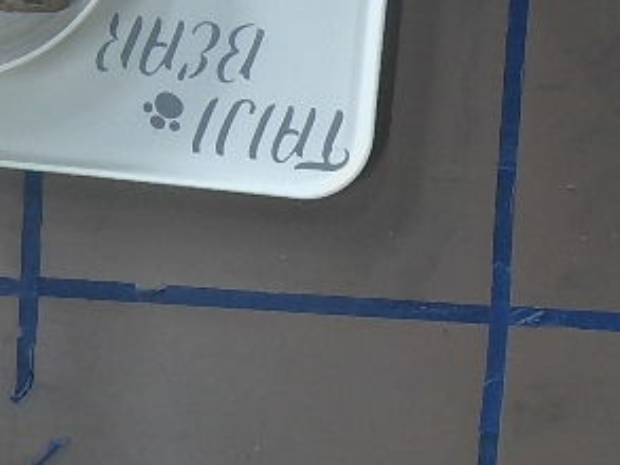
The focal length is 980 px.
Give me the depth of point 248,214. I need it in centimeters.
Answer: 52.1 cm
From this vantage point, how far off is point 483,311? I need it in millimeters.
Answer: 507 mm
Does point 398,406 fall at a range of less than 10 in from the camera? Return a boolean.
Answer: False
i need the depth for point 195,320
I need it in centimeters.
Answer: 52.3 cm
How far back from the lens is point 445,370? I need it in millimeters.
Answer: 509 mm
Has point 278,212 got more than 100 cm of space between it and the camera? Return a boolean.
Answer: False
